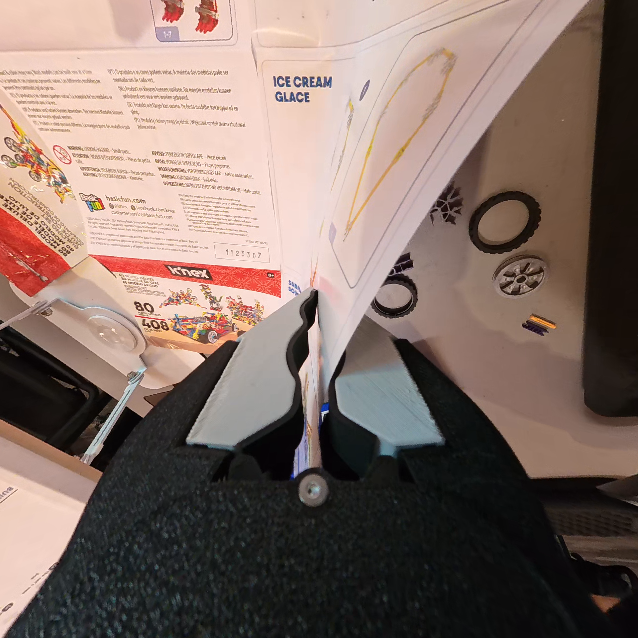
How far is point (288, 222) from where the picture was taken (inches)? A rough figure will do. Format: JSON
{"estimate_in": 9}
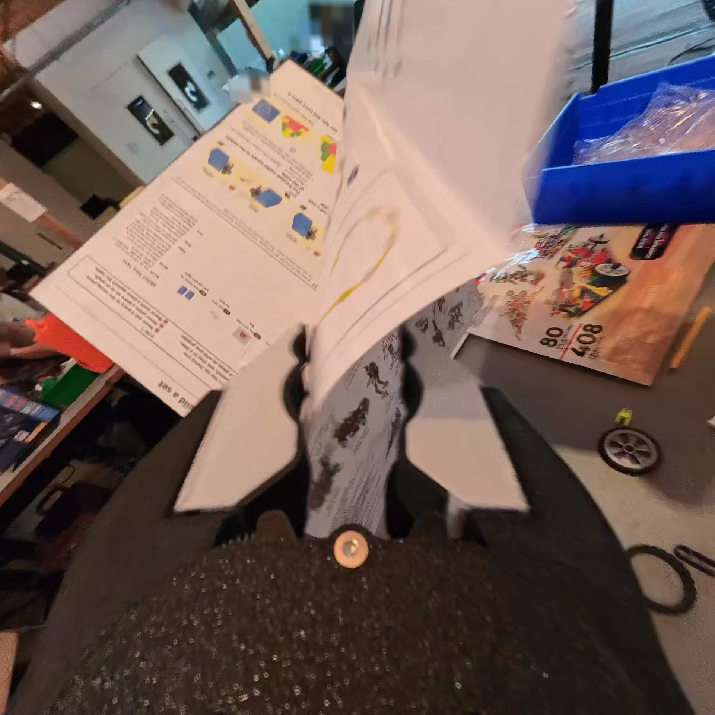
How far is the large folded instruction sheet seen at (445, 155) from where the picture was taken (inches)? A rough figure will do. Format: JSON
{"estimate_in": 3}
